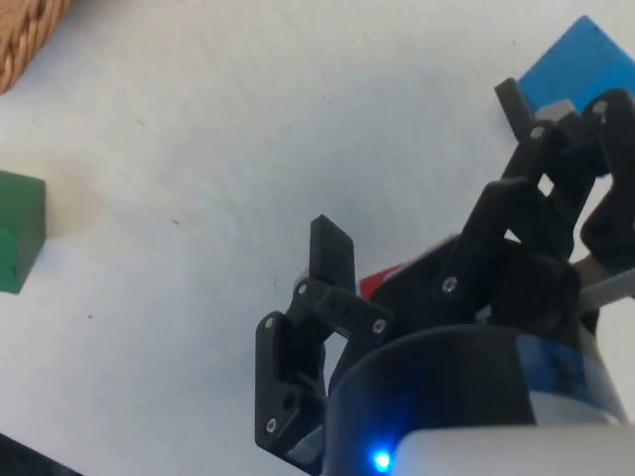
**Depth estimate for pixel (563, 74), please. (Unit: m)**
0.309 m

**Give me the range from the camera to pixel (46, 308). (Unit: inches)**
17.0 in

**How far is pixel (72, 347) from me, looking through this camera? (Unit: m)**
0.458 m

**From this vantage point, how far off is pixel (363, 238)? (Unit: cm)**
39.5 cm

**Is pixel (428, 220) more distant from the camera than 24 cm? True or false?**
true

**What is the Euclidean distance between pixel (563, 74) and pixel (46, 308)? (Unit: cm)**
36.5 cm

